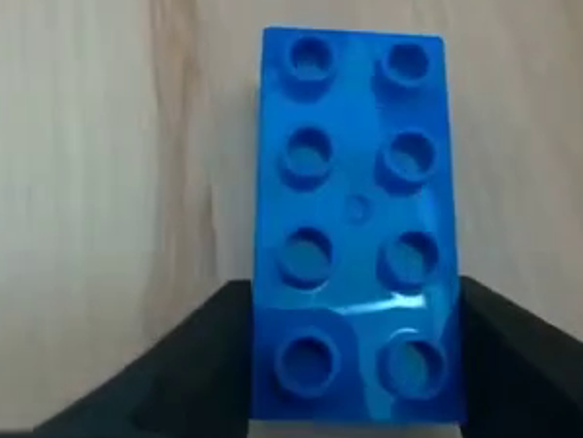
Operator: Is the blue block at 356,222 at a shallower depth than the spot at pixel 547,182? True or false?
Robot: True.
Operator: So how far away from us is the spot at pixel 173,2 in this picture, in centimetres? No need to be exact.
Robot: About 12 centimetres.
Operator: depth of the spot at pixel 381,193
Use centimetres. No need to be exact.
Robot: About 10 centimetres.
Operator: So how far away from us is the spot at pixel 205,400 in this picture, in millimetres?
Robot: About 68 millimetres.
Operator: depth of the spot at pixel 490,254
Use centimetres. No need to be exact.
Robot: About 12 centimetres.
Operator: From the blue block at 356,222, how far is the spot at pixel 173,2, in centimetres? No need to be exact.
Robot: About 6 centimetres.
